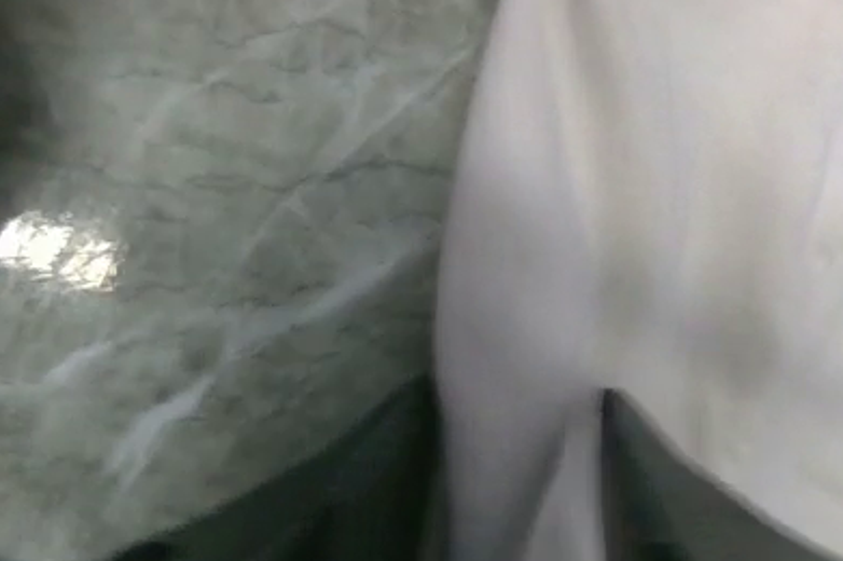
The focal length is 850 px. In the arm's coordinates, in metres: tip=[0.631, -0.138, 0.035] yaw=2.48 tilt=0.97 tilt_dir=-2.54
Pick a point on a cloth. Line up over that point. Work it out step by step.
Cloth: at (798, 186)
Going straight down, the gripper lands at: (508, 405)
Error right in the picture ≈ 0.056 m
Error up in the picture ≈ 0.041 m
Picture right, in the arm's axes = (cos(yaw), sin(yaw)) = (cos(2.48), sin(2.48)) = (-0.789, 0.614)
Picture up, in the arm's axes = (-sin(yaw), cos(yaw)) = (-0.614, -0.789)
Move = error right × picture right + error up × picture up = 0.056 × (-0.789, 0.614) + 0.041 × (-0.614, -0.789) = (-0.069, 0.002) m
Goal = tip + move = (0.631, -0.138) + (-0.069, 0.002) = (0.562, -0.136) m
Distance to move = √((-0.069)² + 0.002²) = 0.069 m
Lined up to begin with (within 0.02 m)? 0.069 ≥ 0.02, so no
